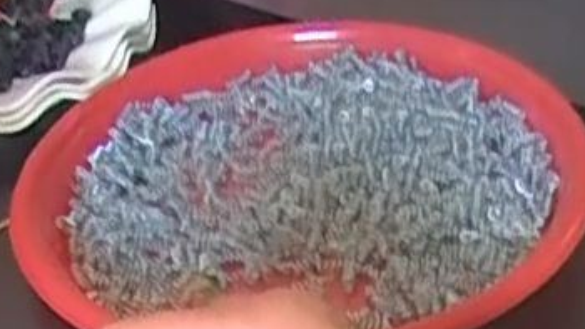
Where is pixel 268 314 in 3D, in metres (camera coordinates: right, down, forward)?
(-0.006, 0.037, 0.250)

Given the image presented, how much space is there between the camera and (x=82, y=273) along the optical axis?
0.412 meters

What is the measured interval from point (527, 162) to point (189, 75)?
18.0cm

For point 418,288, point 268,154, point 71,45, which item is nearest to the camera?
point 418,288

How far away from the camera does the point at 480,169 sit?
43.0 centimetres

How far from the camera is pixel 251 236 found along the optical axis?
1.372ft

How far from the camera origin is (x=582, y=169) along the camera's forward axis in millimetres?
408

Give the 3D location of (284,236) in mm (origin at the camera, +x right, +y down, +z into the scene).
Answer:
(-3, 30, 417)

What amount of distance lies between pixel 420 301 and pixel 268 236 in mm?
74

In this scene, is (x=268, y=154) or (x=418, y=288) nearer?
(x=418, y=288)

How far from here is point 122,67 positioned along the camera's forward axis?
513 mm

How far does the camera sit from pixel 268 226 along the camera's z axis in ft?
1.375

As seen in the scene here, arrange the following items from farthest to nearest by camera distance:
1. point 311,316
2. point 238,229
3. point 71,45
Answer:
point 71,45
point 238,229
point 311,316

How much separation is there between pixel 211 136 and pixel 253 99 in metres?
0.037

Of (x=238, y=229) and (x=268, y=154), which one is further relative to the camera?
(x=268, y=154)

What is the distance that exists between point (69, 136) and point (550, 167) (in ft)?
0.714

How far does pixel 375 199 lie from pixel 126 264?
106 mm

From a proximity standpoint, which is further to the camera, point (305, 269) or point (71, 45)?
point (71, 45)

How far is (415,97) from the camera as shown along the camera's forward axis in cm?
47.6

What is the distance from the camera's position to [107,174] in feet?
1.522

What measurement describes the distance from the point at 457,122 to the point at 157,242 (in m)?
0.145

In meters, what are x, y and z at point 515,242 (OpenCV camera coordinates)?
(0.088, 0.031, 0.394)

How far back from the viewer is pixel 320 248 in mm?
413
